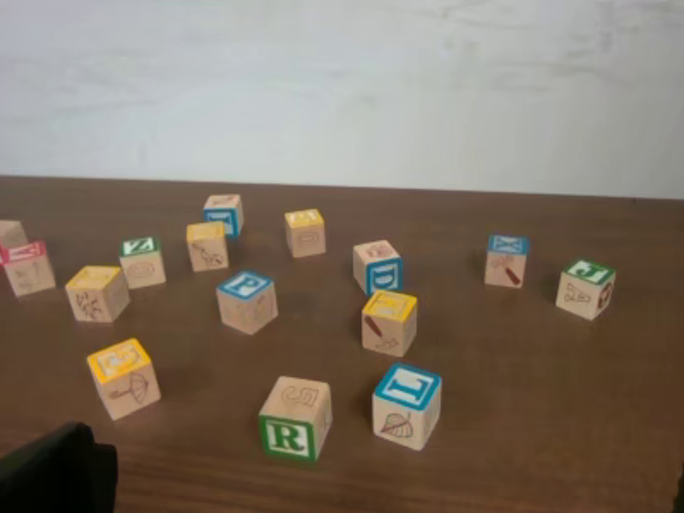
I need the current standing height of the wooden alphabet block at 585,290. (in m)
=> 0.033 m
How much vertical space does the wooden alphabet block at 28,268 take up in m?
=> 0.030 m
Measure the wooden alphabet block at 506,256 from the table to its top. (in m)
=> 0.032 m
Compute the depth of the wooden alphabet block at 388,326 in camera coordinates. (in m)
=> 0.369 m
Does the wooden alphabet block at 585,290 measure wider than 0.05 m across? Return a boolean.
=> false
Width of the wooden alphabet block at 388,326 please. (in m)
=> 0.036 m
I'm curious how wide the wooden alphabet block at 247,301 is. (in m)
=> 0.040 m
